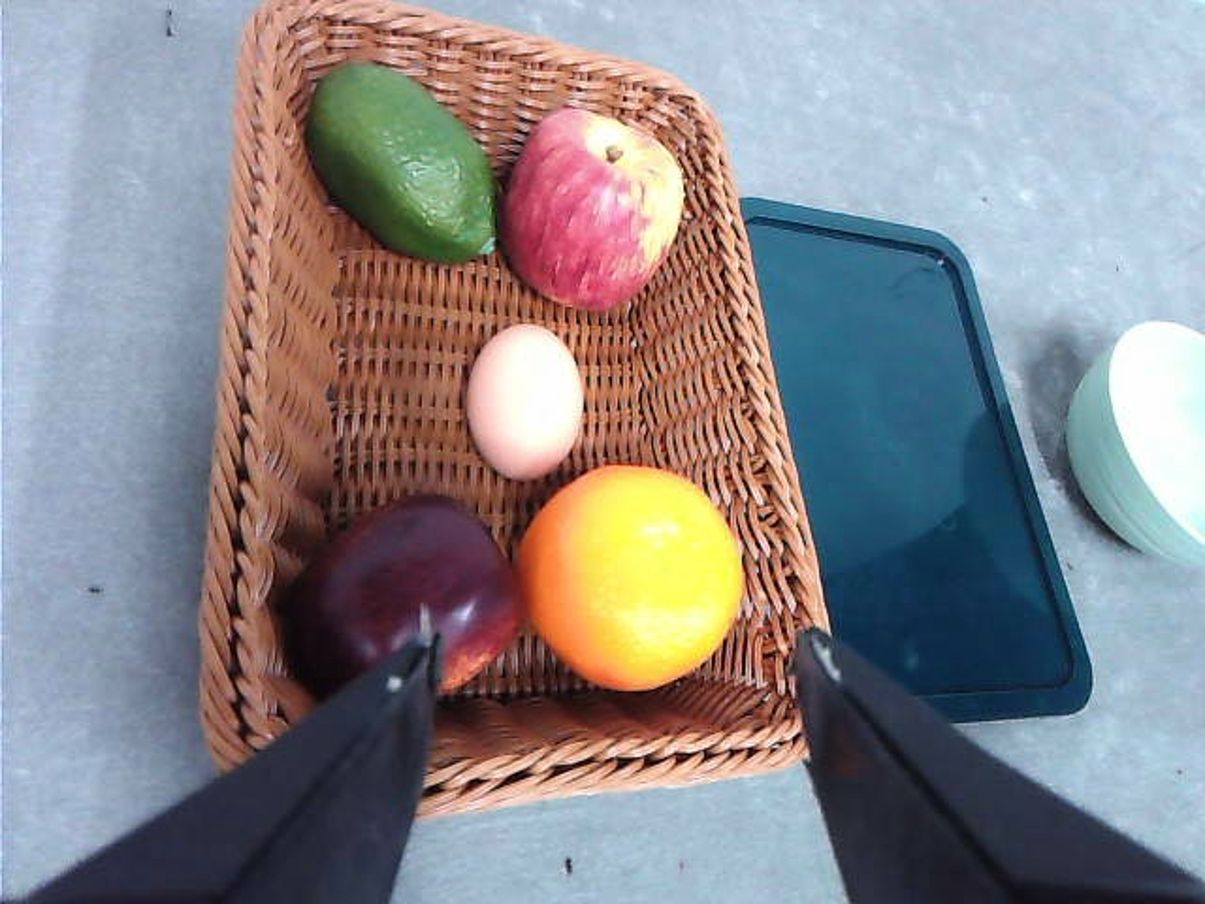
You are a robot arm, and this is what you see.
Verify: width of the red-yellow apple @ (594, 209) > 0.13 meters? No.
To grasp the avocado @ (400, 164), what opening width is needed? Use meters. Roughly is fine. 0.05 meters.
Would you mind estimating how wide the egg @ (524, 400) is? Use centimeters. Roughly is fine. 4 centimeters.
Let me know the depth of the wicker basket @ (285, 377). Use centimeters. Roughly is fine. 28 centimeters.
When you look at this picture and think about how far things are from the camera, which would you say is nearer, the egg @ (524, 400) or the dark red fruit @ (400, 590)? The dark red fruit.
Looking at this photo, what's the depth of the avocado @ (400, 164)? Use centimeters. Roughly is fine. 32 centimeters.
